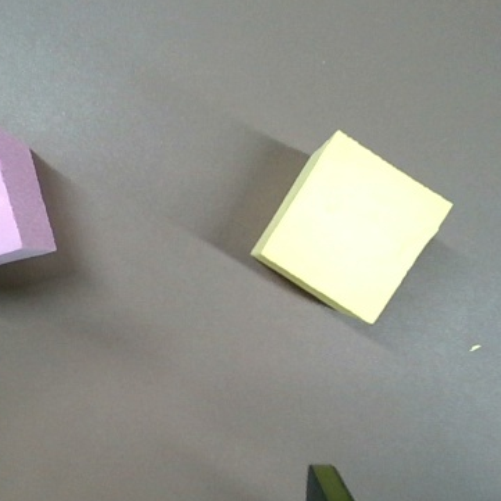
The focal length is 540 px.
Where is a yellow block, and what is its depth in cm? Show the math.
Position in the image: (355, 221)
Edges: (310, 292), (392, 166)
Span in the image = √((392 − 310)² + (292 − 166)²) = 150 px
Physical span ≈ 6.4 cm
Distance from the camera = focal length × physical span / span in the image = 540 × 6.4 / 150 = 23.0 cm
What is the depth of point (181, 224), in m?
0.297
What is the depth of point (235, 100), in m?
0.291
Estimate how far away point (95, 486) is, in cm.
30.8
